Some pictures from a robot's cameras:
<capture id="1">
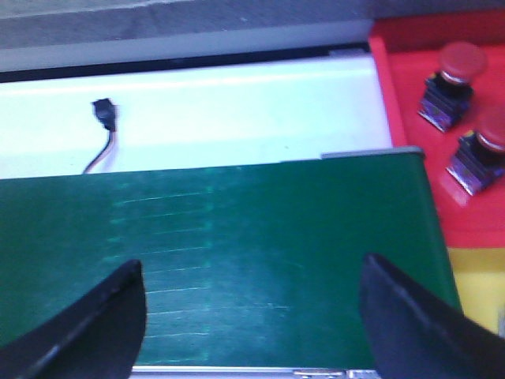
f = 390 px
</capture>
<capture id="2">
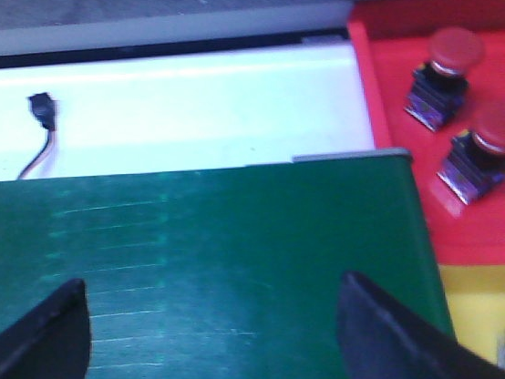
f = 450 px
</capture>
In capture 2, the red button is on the right.
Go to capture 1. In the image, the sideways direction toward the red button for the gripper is right.
